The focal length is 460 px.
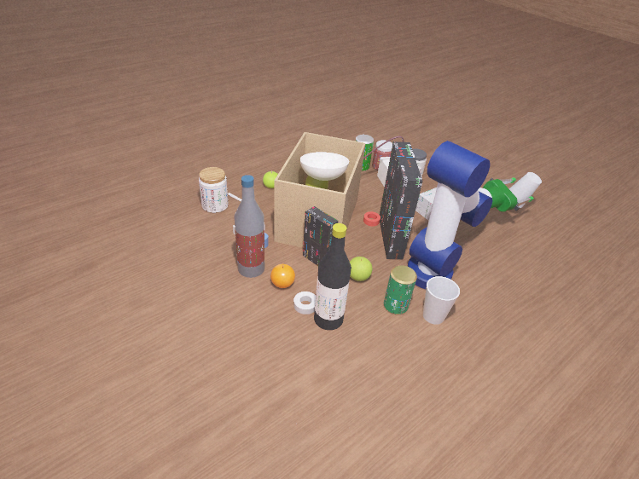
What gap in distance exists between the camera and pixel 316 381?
41.21 inches

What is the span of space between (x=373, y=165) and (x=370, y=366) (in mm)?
893

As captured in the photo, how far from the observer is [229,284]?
1259 millimetres

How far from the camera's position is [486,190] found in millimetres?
1385

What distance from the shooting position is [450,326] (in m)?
1.196

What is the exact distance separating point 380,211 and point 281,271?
1.449 feet

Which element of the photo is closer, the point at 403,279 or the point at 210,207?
the point at 403,279

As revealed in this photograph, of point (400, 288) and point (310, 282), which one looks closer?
point (400, 288)

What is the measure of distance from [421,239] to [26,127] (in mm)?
1623

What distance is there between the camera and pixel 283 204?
131.0 centimetres

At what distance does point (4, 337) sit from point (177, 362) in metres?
0.419

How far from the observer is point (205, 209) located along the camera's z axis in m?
1.489

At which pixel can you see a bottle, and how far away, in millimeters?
[249,232], 1178 millimeters

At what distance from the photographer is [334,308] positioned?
3.635 feet

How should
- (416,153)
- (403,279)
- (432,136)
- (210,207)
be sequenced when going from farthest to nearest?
1. (432,136)
2. (416,153)
3. (210,207)
4. (403,279)

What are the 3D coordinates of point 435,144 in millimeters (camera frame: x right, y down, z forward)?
(485, -397, 1947)

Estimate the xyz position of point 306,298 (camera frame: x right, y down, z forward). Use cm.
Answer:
(-3.4, 15.7, 122.6)

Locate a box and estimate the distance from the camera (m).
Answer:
(399, 199), 1.240 m

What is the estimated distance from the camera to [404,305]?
46.95 inches

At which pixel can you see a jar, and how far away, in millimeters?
(213, 189), 1431 millimeters
